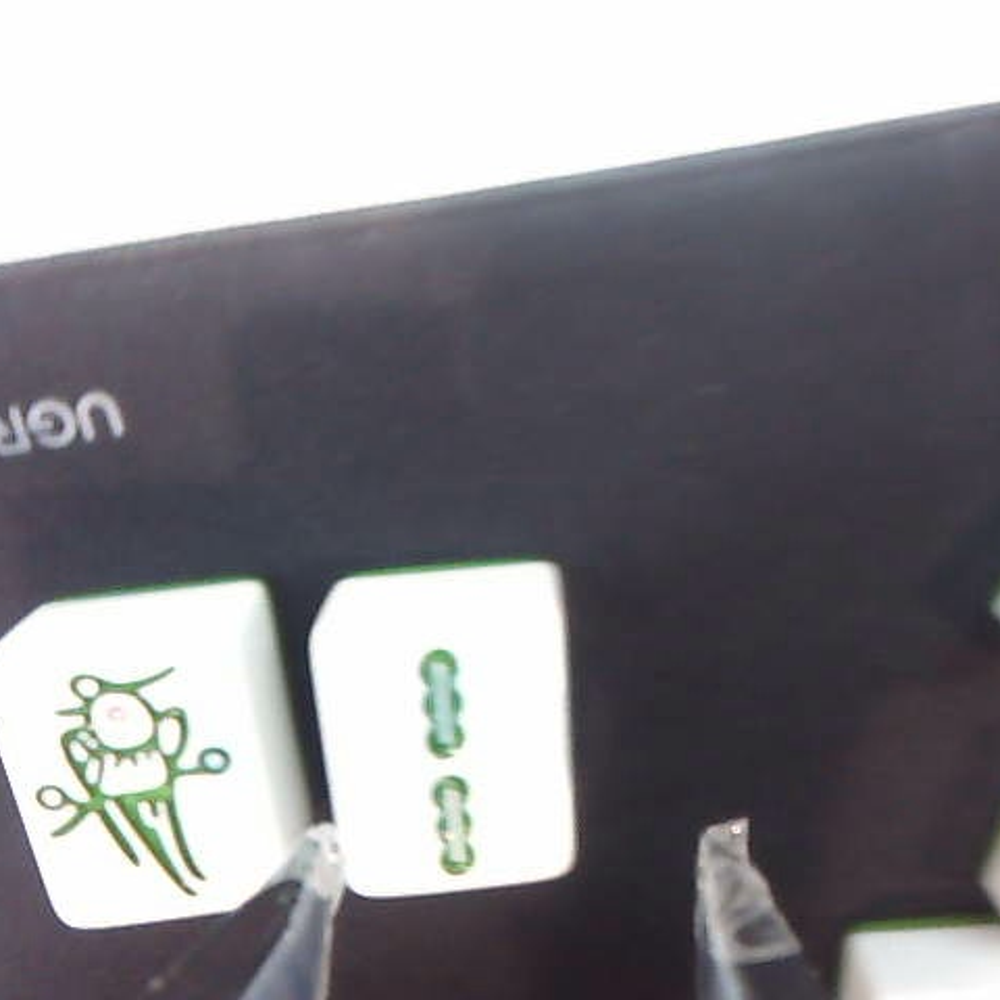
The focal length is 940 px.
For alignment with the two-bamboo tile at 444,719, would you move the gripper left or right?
left
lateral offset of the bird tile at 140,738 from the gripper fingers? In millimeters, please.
left by 53 mm
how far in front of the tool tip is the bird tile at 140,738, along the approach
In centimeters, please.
3.0 cm
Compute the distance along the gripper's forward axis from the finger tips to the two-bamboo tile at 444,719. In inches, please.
1.3 in
